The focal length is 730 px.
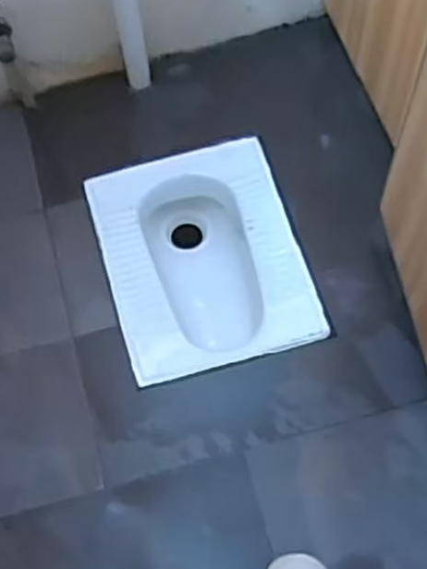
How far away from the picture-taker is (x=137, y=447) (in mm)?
1197

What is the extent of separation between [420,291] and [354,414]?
0.772ft

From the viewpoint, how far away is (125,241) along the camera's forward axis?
137.8cm

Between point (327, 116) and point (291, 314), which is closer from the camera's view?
point (291, 314)

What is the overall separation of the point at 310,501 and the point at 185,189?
637 millimetres

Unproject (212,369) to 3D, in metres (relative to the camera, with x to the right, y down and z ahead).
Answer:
(-0.002, 0.150, 1.262)

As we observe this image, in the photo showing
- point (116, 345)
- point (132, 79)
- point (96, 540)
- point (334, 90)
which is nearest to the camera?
point (96, 540)

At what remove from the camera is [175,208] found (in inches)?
61.12

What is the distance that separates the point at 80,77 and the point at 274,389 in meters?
0.752

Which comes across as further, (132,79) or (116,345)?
(132,79)

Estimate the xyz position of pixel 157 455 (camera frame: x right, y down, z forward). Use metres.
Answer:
(-0.093, 0.287, 1.194)

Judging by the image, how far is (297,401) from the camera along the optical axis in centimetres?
124.6

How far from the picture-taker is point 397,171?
3.895 feet

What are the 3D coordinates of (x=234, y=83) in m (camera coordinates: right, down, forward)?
(0.044, -0.428, 1.626)

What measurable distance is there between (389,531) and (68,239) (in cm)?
77.6

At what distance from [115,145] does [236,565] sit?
2.975ft

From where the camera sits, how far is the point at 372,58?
4.489 feet

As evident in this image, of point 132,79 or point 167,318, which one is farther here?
point 132,79

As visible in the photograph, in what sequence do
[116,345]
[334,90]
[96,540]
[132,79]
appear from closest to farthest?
[96,540] < [116,345] < [132,79] < [334,90]

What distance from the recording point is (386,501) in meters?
1.177

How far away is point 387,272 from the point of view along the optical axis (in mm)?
1363

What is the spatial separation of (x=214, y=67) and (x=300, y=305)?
0.585 meters

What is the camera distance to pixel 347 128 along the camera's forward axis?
1.696 metres
